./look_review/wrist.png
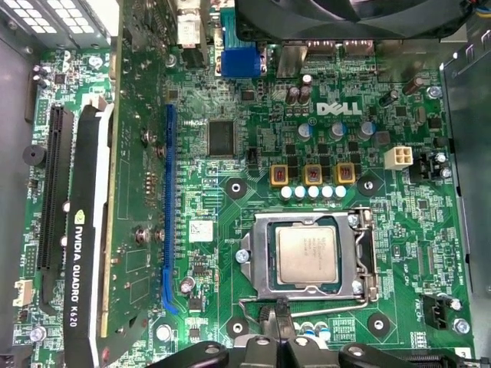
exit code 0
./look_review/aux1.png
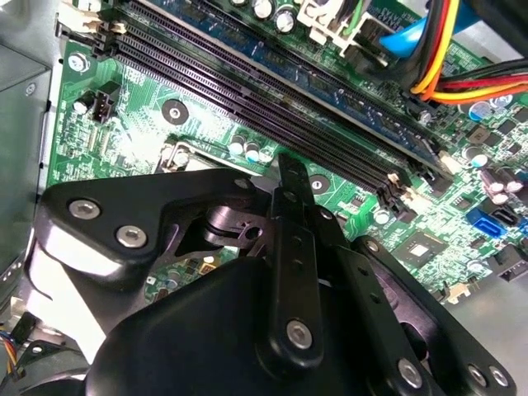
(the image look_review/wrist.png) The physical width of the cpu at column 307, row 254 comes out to 3 cm.
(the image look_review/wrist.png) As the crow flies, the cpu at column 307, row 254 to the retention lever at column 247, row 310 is 4 cm.
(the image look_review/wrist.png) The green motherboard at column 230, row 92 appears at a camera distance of 18 cm.
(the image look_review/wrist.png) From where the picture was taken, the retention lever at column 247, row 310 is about 16 cm away.
